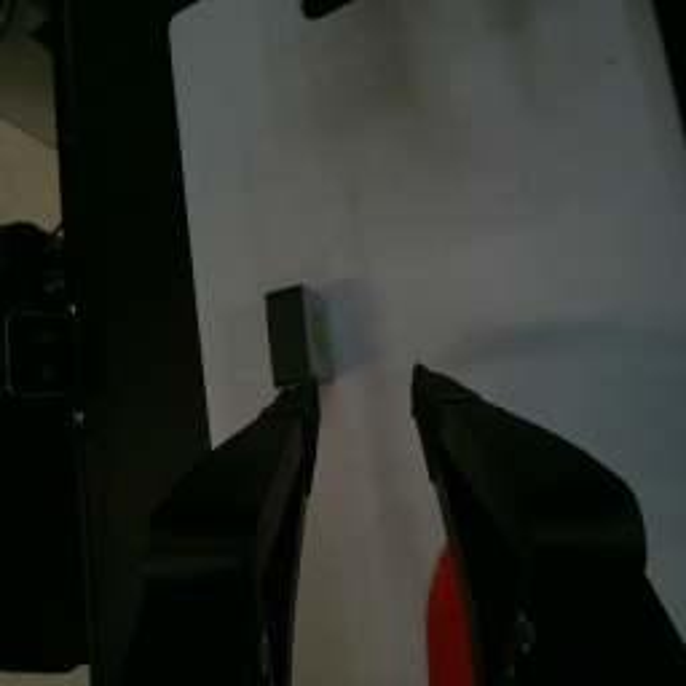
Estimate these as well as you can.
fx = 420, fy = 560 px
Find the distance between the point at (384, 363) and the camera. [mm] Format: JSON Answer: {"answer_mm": 232}
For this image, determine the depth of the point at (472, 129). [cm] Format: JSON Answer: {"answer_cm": 22.9}
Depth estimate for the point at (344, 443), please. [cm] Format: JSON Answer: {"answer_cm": 23.5}
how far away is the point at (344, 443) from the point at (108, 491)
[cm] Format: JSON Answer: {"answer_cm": 17.0}
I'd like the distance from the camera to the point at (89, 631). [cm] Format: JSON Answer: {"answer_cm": 27.8}
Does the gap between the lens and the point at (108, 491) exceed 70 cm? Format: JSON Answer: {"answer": false}
